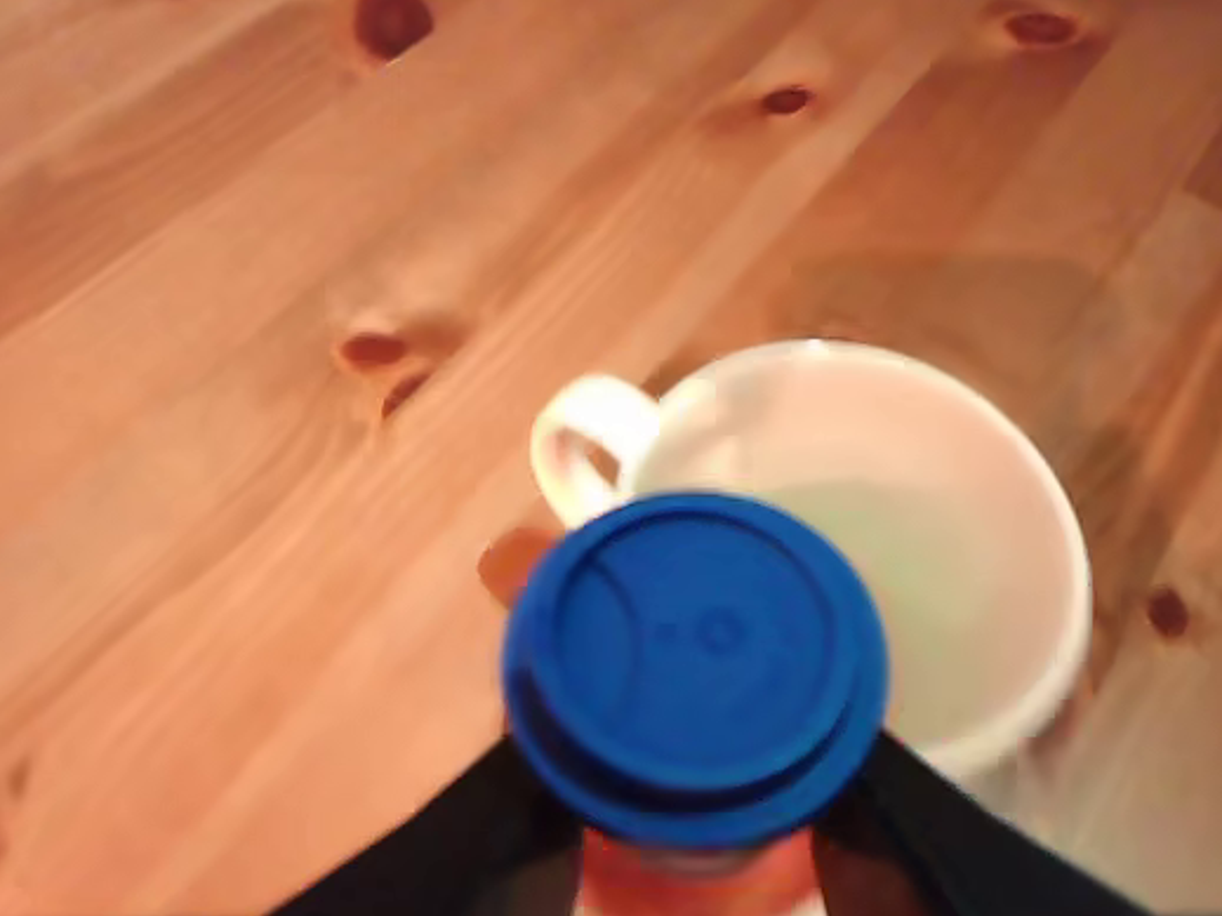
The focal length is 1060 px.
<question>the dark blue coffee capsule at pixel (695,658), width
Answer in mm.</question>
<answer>34 mm.</answer>
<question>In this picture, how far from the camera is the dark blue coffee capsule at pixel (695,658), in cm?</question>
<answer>9.1 cm.</answer>
